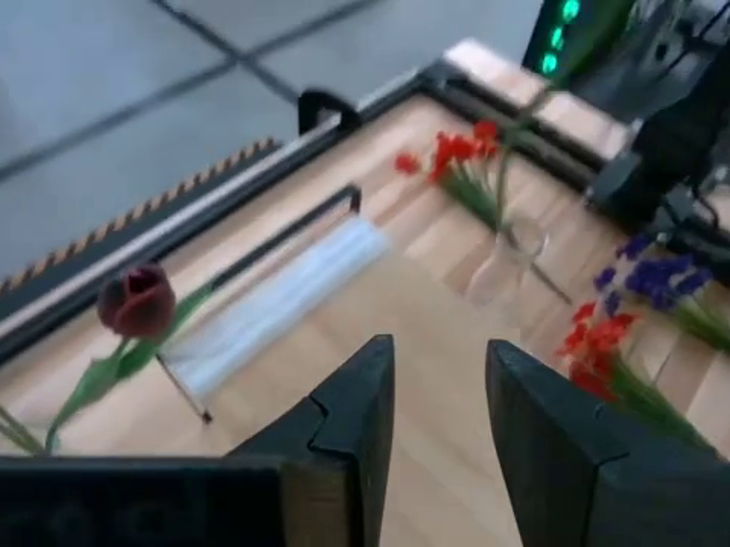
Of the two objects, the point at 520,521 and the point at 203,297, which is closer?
the point at 520,521

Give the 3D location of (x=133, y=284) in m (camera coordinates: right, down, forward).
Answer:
(-0.100, 0.005, 0.221)

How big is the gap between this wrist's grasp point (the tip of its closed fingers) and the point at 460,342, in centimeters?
27.3

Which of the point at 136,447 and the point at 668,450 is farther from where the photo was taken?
the point at 136,447

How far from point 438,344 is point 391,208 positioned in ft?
0.98

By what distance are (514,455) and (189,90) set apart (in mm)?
2228

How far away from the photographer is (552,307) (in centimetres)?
56.6

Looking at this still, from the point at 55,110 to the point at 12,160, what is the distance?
0.27 m

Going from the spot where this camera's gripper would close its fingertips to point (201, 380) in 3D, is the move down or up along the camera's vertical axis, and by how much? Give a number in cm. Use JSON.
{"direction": "down", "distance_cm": 5.4}

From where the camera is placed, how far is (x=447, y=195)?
0.66 meters

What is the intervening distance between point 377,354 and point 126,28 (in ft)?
8.66

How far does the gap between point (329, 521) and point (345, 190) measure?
1.250 feet

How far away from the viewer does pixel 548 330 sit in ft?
1.80

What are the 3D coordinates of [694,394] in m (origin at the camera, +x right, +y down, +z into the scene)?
(0.362, 0.133, 0.511)

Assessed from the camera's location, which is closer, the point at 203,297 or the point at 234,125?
the point at 203,297

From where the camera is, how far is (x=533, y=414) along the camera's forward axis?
0.247 feet

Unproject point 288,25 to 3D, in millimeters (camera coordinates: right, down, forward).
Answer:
(-357, -1172, 2352)

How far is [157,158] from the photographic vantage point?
5.983ft

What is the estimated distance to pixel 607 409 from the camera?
71 millimetres

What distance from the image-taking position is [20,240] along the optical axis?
160.9cm

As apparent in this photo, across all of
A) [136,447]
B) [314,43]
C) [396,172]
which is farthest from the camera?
[314,43]

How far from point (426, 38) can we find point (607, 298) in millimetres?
2167

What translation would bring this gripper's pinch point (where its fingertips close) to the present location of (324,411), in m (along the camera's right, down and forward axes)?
(-0.024, 0.000, -0.037)

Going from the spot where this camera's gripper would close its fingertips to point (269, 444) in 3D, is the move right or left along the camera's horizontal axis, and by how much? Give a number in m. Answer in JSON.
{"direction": "left", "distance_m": 0.030}

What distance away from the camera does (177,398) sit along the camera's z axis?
19.33 inches

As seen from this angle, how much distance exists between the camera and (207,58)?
216.3cm

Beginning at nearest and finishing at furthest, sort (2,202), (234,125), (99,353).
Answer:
(99,353), (2,202), (234,125)
